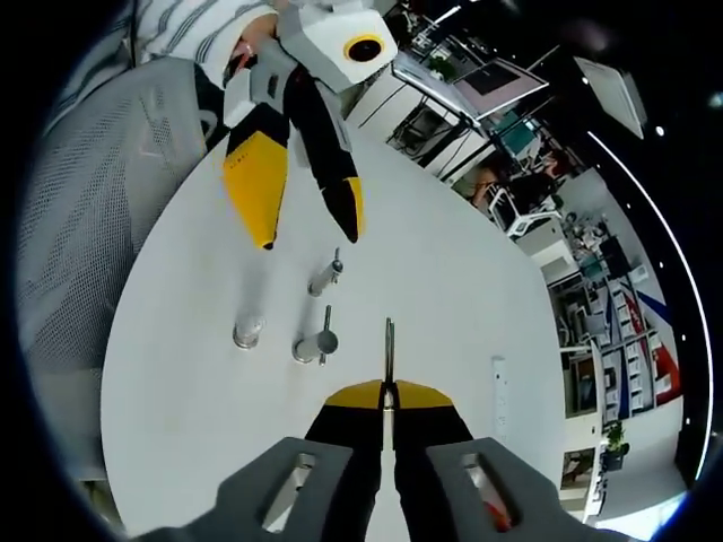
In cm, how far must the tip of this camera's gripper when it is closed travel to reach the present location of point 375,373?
14.6

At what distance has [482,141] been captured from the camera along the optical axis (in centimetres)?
148.4

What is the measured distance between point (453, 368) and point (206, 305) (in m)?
0.341

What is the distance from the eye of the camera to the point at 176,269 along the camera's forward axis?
0.178 metres

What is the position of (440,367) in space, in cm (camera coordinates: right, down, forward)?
(9.4, 13.3, 32.2)

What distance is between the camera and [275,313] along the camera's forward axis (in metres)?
0.226

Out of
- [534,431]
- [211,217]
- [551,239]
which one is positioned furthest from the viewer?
[551,239]

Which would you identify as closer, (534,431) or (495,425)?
(495,425)

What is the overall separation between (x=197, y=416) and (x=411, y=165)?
0.601 metres

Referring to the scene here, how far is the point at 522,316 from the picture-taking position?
57.1 centimetres

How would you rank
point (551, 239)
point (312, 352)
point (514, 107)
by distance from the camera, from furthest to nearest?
point (551, 239)
point (514, 107)
point (312, 352)

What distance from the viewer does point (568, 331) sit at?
3.547m

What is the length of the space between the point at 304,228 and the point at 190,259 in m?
0.146

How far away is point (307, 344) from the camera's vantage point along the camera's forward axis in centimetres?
19.4

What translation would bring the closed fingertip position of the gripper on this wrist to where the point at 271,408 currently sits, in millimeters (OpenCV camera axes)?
(-101, 62, 58)

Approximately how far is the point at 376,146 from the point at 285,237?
338 mm

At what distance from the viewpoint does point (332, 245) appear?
0.302m

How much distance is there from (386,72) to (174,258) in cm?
187.3

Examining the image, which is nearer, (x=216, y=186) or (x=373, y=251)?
(x=216, y=186)

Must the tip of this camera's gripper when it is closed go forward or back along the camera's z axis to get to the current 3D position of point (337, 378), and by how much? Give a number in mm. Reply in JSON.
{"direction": "forward", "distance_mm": 109}

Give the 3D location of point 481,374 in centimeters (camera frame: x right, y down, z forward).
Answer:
(19.1, 17.6, 37.2)

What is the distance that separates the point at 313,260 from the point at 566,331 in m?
5.055

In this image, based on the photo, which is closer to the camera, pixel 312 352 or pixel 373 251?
pixel 312 352

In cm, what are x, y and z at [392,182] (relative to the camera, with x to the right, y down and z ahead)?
(3.4, -18.5, 44.5)

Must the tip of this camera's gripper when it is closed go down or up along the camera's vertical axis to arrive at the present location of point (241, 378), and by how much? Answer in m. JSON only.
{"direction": "down", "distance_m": 0.033}

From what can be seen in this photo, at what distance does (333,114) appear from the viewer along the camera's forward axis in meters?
0.153

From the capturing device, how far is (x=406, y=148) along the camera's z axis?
2.113 metres
